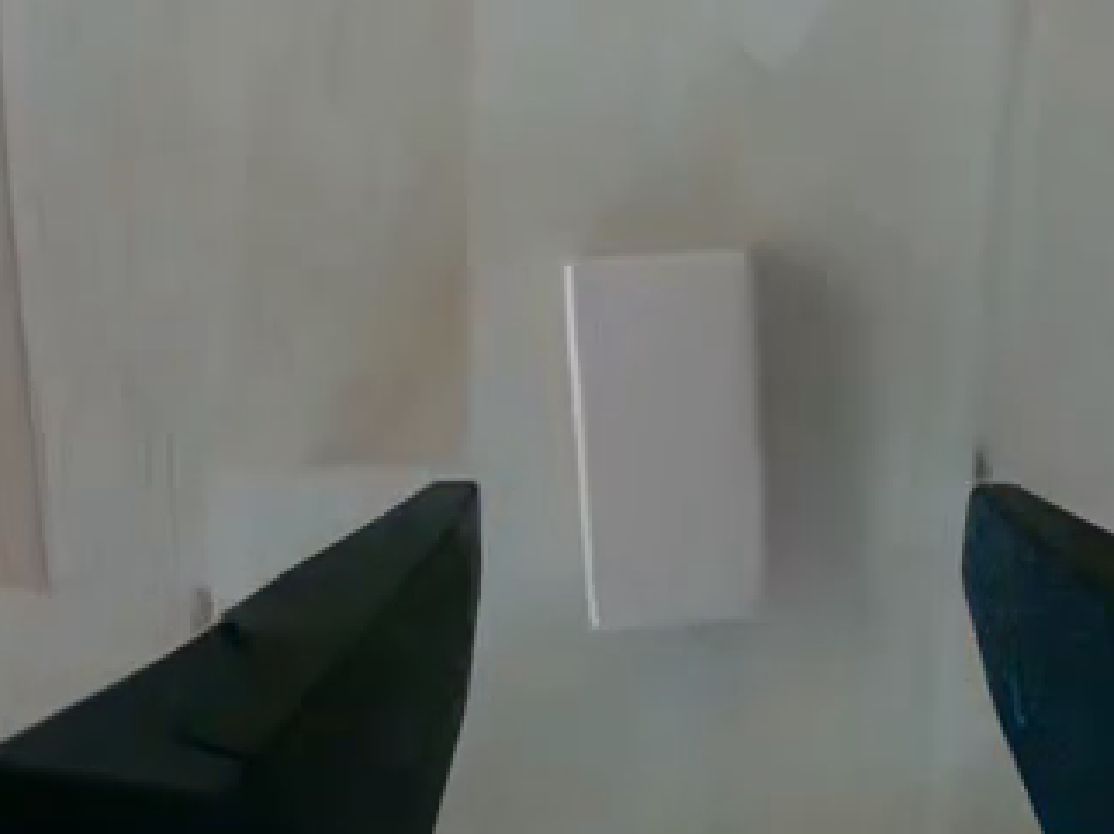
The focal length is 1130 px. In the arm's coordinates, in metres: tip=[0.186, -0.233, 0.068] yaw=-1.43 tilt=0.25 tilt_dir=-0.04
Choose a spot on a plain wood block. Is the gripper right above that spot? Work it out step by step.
Plain wood block: pixel (659, 313)
Where the gripper would land: (683, 414)
Gap right in the image ≈ -0.004 m
Gap up in the image ≈ 0.017 m
Image right, in the arm's axes = (cos(yaw), sin(yaw)) = (cos(-1.43), sin(-1.43)) = (0.140, -0.990)
Image up, in the arm's axes = (-sin(yaw), cos(yaw)) = (0.990, 0.140)
Move = gap right · image right + gap up · image up = -0.004 · (0.140, -0.990) + 0.017 · (0.990, 0.140) = (0.016, 0.006) m
Target = tip + move = (0.186, -0.233) + (0.016, 0.006) = (0.202, -0.227) m
Distance to move = √(0.016² + 0.006²) = 0.017 m
Lined up (within 0.02 m)? 0.017 < 0.02, so yes
